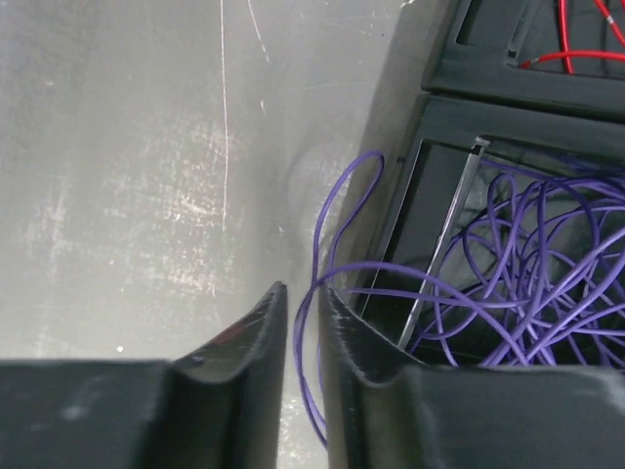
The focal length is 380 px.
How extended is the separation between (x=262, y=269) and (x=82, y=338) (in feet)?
0.297

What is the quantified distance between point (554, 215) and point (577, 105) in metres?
0.091

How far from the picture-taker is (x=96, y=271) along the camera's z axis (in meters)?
0.169

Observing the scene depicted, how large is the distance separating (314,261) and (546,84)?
110 mm

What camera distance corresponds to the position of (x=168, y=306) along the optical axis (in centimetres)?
17.7

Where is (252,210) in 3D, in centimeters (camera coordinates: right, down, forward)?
(-2.6, -1.2, 16.8)

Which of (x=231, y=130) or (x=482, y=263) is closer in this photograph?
(x=231, y=130)

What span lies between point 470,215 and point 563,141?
0.076 metres

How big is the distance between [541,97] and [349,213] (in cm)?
8.7

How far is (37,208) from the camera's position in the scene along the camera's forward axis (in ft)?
0.520

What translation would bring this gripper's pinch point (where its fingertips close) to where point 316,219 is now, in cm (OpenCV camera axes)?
(0.6, -2.8, 2.3)

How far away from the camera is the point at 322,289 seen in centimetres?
13.5

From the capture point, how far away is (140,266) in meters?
0.170

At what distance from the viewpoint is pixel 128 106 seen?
0.151 meters

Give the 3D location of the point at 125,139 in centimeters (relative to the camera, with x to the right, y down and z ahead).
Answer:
(-7.6, -4.0, 15.5)

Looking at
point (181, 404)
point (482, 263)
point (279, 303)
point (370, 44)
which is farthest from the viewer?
point (482, 263)

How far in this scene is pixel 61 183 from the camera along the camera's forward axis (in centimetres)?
15.7

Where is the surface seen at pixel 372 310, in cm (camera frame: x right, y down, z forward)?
(2.3, 2.7, 14.4)

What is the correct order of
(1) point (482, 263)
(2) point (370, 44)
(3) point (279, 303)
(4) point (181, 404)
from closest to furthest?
(4) point (181, 404) → (3) point (279, 303) → (2) point (370, 44) → (1) point (482, 263)

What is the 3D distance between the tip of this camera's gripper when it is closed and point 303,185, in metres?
0.047

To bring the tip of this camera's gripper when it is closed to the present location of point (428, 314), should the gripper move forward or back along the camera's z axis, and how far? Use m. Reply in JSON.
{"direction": "forward", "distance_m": 0.023}

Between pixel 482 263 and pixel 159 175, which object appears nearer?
pixel 159 175

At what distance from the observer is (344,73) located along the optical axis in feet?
0.511

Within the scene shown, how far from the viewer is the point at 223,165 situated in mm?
161

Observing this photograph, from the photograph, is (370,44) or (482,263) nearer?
(370,44)

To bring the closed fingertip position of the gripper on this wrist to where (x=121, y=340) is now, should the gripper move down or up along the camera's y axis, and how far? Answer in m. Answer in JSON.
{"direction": "down", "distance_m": 0.028}

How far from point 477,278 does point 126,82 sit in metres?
0.176
